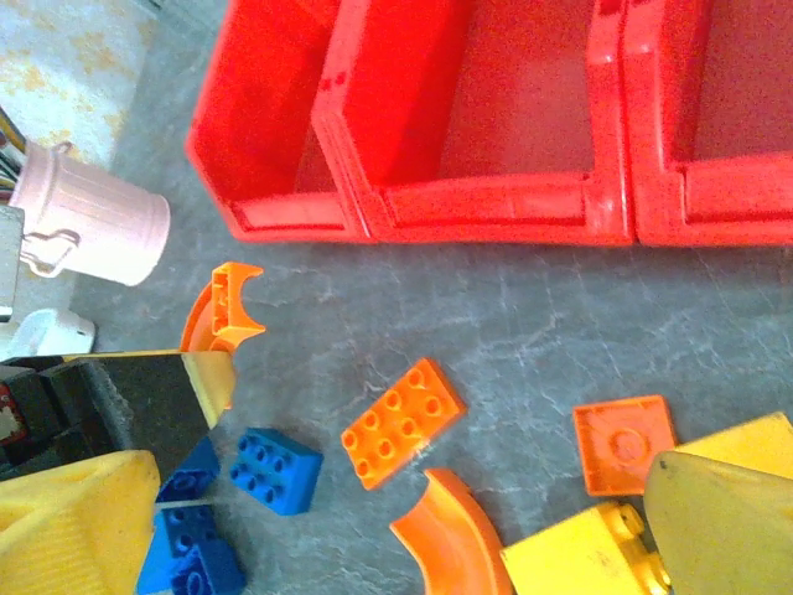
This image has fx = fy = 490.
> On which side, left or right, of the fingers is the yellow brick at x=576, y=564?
Hmm, right.
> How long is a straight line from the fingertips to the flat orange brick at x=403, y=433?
My estimate: 0.133 metres.
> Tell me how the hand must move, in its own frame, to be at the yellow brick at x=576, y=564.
The fingertips will meet the yellow brick at x=576, y=564 after a gripper-frame move of 0.055 metres right, 0.072 metres down and 0.031 metres forward.
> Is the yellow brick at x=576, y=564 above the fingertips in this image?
No.
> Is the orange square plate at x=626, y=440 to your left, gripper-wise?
no
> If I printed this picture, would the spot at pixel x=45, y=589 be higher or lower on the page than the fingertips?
In the picture, the spot at pixel x=45, y=589 appears lower than the fingertips.
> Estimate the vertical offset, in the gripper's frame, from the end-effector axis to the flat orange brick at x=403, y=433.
The TCP, moving up or down in gripper coordinates to center on the flat orange brick at x=403, y=433, needs to go 0.083 metres down.
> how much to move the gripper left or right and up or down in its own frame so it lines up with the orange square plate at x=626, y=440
Move the gripper 0.080 metres right and 0.050 metres down.
